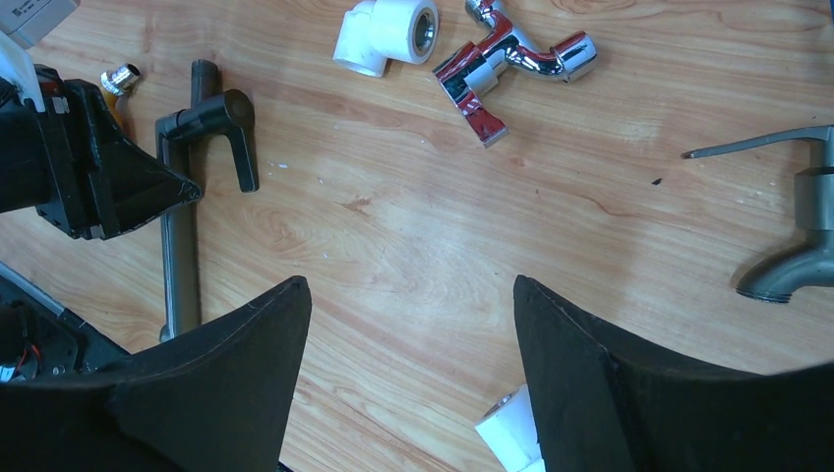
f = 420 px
Looking from the camera, on which side of the grey tap at (795,269) would you fail to find the small chrome faucet at (467,73), left or right?
Answer:
right
In the picture, is moving to the grey tap at (795,269) from the centre a move away from or towards the left edge?
Answer:
away from
